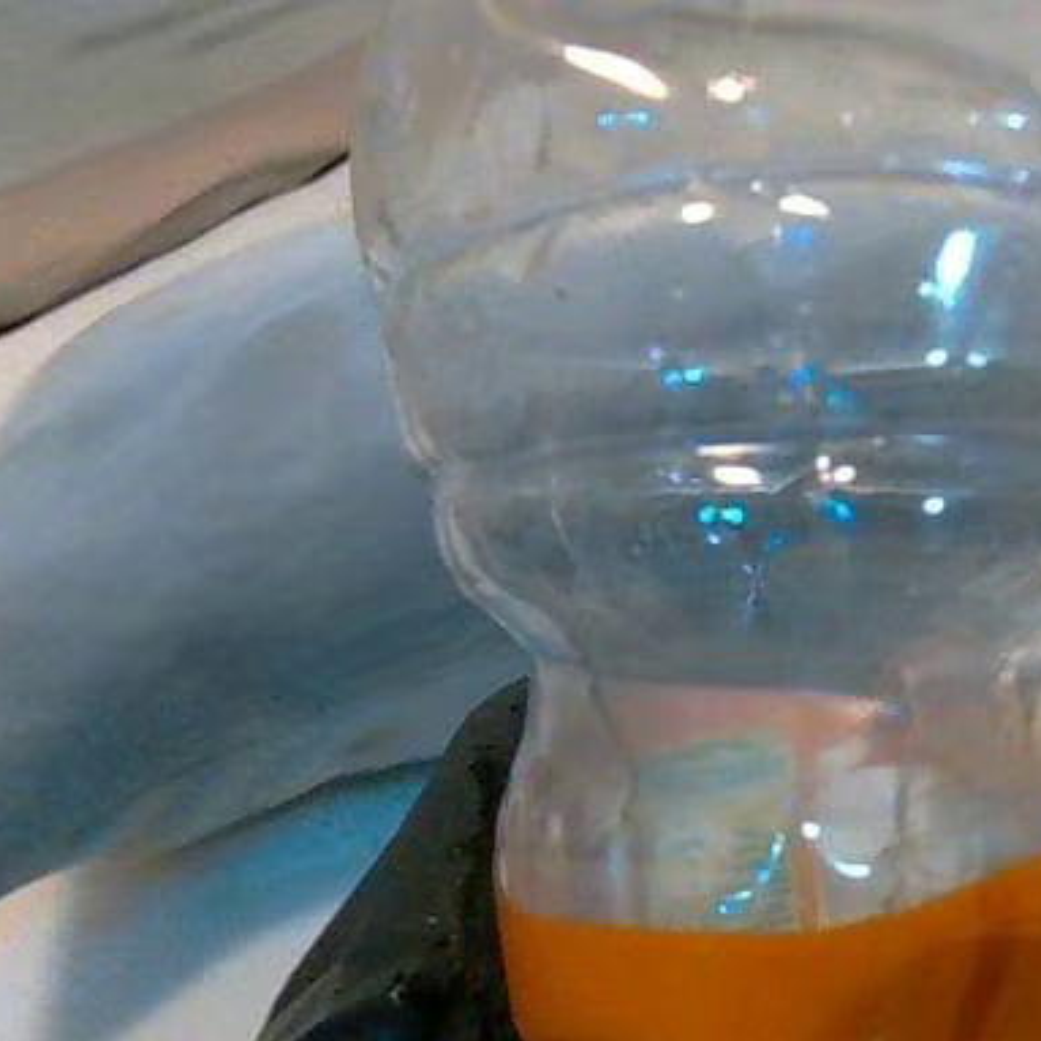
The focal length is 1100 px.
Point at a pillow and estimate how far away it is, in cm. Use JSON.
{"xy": [202, 618], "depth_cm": 26.0}
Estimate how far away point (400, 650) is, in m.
0.28
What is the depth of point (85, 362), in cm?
30.0
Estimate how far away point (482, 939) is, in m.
0.06
